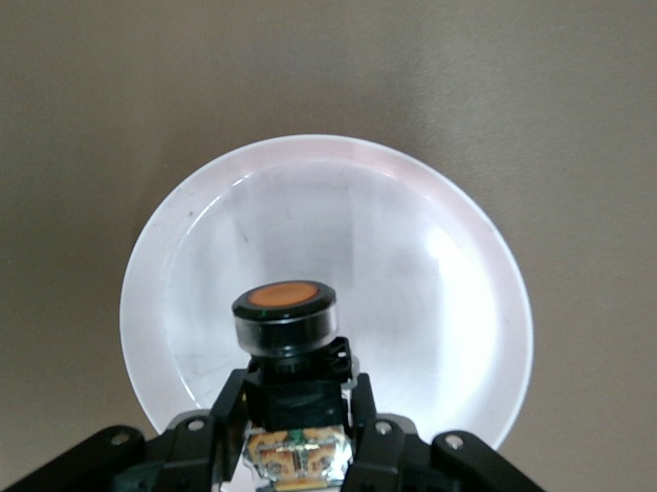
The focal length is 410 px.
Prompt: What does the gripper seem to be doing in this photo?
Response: It seems to be holding a small black and silver object with an orange top, perhaps to place it or having just picked it up.

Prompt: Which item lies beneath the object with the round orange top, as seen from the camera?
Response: A round white plate is beneath it.

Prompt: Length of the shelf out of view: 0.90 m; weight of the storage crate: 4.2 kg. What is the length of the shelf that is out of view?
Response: The shelf is 0.90 m long.

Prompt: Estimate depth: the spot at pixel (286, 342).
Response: 5.0 inches

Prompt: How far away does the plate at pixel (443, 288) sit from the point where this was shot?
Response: 7.1 inches

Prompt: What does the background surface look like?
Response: It is a plain, smooth, grayish-brown surface.

